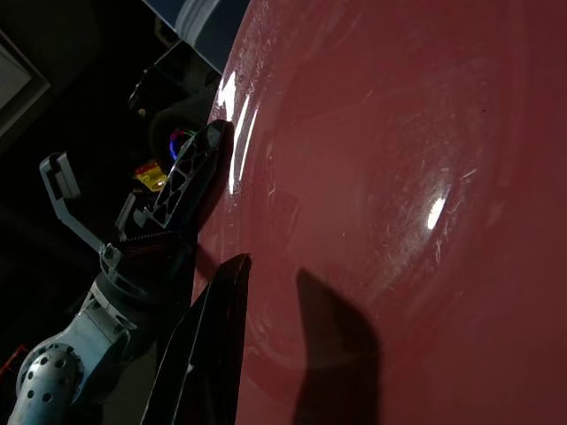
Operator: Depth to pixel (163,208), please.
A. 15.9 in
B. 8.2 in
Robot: B
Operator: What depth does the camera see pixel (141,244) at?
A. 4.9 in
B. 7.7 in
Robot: B
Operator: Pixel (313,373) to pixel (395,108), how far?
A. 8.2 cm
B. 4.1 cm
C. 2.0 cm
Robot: A
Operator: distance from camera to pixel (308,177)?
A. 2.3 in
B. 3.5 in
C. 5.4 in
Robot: C
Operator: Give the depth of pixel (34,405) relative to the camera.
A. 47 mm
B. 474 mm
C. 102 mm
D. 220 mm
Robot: D
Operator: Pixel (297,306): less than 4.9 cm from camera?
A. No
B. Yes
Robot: A
